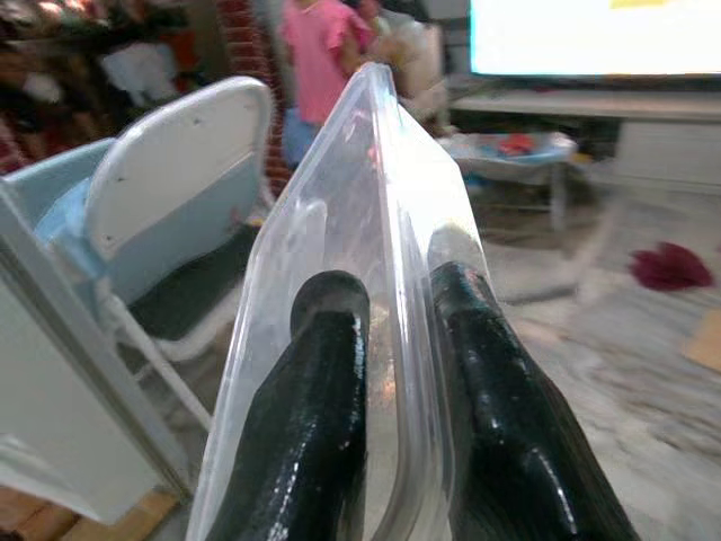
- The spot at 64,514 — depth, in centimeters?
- 86.6 cm
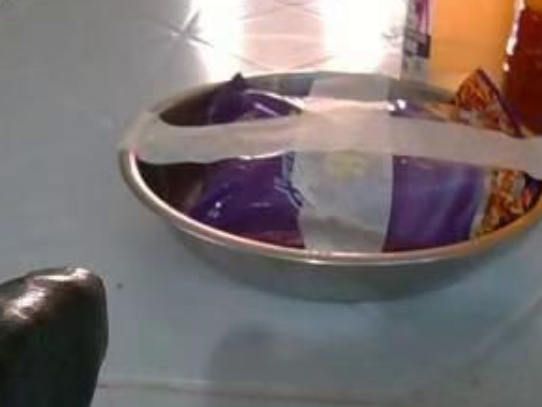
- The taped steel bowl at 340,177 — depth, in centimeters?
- 27.0 cm
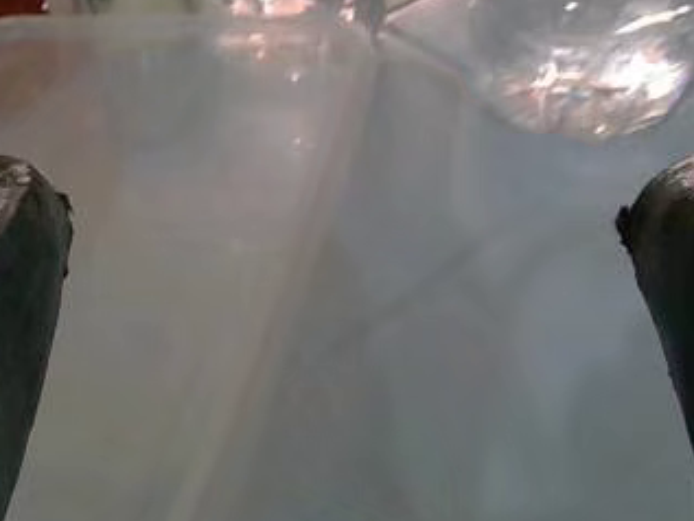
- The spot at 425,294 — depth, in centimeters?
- 20.7 cm
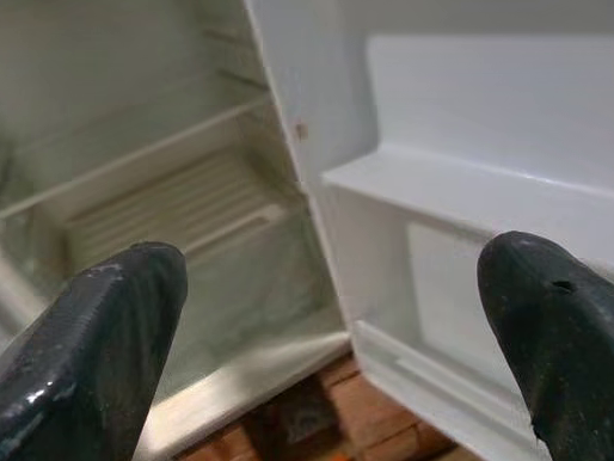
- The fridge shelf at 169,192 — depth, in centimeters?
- 82.3 cm
